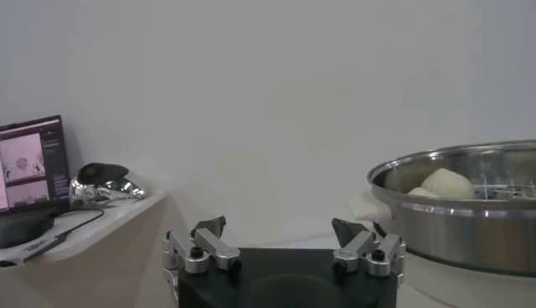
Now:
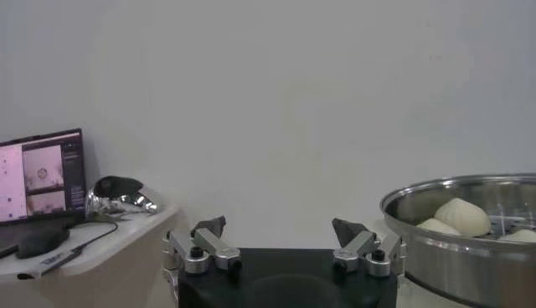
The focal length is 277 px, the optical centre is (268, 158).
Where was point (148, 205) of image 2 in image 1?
[135, 191]
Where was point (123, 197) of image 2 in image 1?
[109, 183]
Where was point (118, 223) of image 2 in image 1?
[104, 210]
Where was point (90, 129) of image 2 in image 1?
[71, 116]
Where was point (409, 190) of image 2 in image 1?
[397, 163]
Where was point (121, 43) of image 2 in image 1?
[98, 24]
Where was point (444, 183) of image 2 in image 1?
[430, 155]
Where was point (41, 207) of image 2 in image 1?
[23, 197]
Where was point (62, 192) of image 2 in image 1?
[44, 182]
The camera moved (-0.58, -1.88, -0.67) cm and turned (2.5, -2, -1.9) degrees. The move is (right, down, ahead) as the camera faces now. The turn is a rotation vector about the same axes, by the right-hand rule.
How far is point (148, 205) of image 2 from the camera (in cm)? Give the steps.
Same point in image 1: (135, 191)
Lens distortion: small
Corrected for the turn = (135, 191) rotated by (-2.5, 2, 1.9) degrees = (145, 198)
Shift in y = 198 - 205 = -7 px, too small to triangulate
Depth by eye: about 71.2 cm
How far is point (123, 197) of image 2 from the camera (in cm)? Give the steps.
Same point in image 1: (109, 183)
Lens distortion: small
Corrected for the turn = (109, 183) rotated by (-2.5, 2, 1.9) degrees = (120, 190)
Shift in y = 190 - 197 = -7 px, too small to triangulate
Depth by eye: about 70.9 cm
